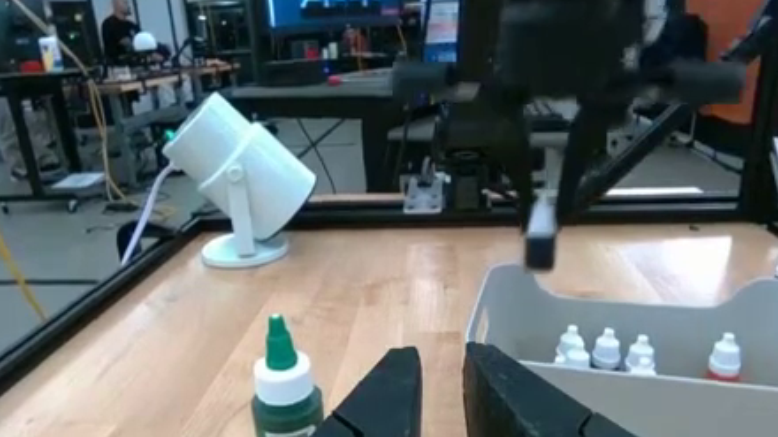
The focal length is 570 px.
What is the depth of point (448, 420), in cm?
37.6
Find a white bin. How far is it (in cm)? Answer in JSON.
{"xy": [764, 429], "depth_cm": 27.0}
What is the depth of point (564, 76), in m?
0.262
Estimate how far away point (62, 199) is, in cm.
365.2
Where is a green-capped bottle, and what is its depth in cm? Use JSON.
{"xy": [290, 397], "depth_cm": 26.7}
